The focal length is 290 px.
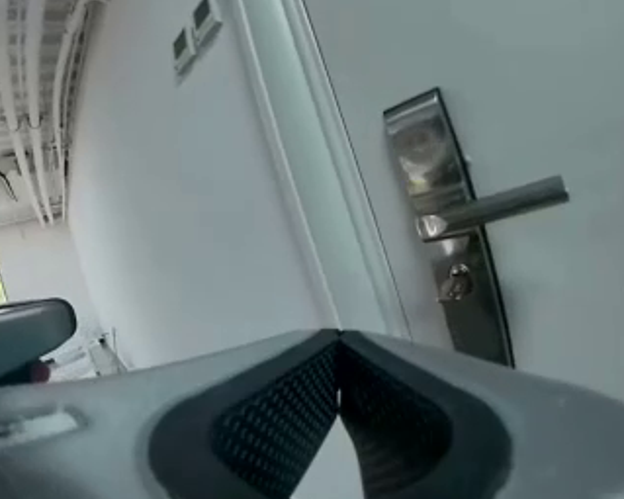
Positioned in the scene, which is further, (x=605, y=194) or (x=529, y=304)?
(x=529, y=304)

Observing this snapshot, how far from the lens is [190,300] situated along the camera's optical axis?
833mm

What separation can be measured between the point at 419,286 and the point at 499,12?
31.2 centimetres

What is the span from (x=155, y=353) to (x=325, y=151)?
4.442 ft

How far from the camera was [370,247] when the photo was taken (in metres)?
0.376

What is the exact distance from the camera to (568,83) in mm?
174

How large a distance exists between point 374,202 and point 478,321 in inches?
7.24

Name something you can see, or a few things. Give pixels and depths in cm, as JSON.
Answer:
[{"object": "small round boss", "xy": [458, 288], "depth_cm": 31.0}]

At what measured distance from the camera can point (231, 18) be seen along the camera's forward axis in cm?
40.8

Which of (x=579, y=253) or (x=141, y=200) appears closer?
(x=579, y=253)

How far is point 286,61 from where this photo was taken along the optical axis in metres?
0.354

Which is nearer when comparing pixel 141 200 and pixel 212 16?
pixel 212 16

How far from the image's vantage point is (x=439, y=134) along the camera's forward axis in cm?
26.4

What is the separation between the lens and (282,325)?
56.4 centimetres

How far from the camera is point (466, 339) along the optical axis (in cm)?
32.6

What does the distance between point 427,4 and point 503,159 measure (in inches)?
7.11

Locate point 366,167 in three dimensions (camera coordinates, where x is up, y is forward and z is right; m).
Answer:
(0.098, 0.344, 0.066)

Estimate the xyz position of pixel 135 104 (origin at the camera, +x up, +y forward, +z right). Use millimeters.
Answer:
(420, 783, -561)
